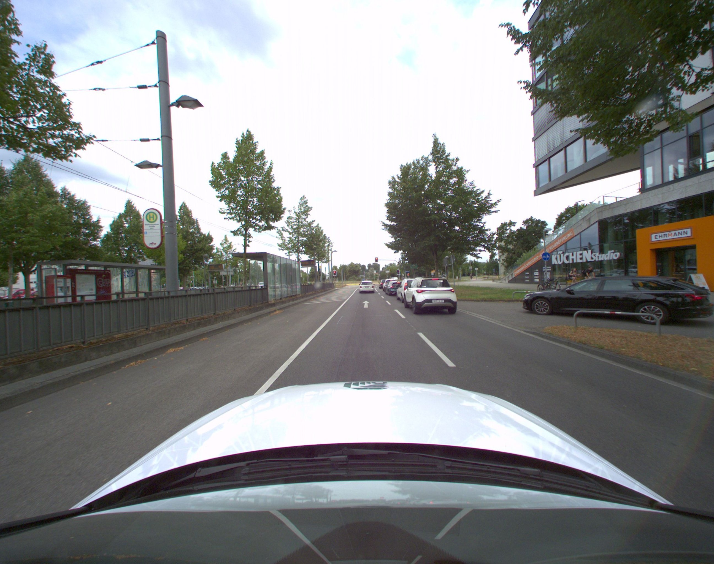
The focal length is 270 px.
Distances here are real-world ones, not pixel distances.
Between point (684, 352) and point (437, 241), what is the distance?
16819 mm

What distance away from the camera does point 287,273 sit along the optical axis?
1800cm

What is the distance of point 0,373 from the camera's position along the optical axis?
3.69 meters

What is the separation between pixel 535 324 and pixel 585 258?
66.7 ft

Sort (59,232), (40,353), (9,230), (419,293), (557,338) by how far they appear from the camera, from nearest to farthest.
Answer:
1. (40,353)
2. (557,338)
3. (419,293)
4. (9,230)
5. (59,232)

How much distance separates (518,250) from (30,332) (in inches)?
3258

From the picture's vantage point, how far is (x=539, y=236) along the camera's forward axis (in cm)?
7320

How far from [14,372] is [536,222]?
87380 millimetres

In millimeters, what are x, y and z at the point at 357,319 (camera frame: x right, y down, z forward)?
(-176, 1488, 10466)

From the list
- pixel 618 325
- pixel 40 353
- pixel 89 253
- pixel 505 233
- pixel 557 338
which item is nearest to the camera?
pixel 40 353

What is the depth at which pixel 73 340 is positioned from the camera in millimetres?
4794

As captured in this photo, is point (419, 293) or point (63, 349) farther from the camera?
point (419, 293)

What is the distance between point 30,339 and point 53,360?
0.43 m

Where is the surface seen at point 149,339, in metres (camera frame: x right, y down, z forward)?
(-4.99, 1.36, 6.28)

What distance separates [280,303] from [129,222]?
29.3 m

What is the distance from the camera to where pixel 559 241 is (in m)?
26.5

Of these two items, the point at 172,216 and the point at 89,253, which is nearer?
the point at 172,216

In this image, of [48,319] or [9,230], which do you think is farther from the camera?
[9,230]

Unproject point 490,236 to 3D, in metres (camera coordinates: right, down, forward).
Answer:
(10.94, -3.66, 22.73)

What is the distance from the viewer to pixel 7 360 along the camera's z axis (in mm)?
4027

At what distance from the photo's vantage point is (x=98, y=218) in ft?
85.4

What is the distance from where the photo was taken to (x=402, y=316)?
35.8 feet

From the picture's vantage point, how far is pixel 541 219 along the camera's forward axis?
69838 mm
